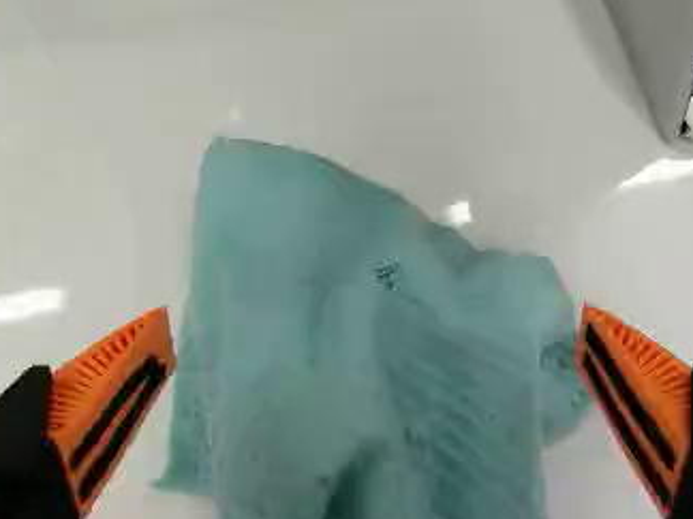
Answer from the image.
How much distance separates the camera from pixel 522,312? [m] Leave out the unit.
0.222

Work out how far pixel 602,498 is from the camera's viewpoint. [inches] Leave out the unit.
9.4

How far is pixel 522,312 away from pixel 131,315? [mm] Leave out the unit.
200

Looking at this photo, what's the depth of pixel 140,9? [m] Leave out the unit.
0.364

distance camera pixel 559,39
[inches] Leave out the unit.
13.3

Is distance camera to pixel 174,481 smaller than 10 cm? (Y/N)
N

